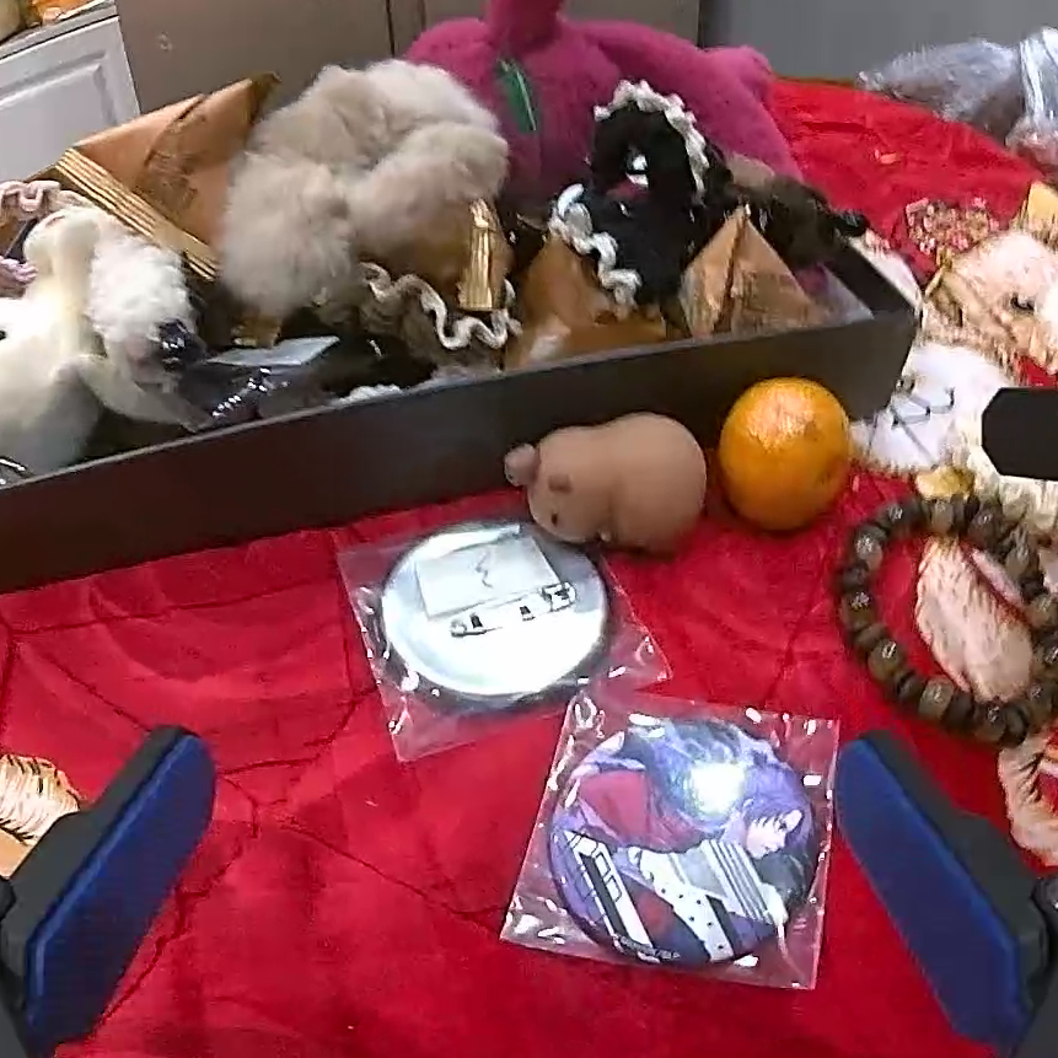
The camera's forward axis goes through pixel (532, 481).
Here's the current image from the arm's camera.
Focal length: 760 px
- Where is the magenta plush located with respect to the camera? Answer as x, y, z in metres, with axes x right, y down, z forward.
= (0.006, -0.167, 0.225)
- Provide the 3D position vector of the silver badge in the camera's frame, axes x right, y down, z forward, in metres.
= (-0.006, 0.029, 0.173)
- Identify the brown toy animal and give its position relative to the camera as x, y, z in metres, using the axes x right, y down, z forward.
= (0.022, -0.006, 0.175)
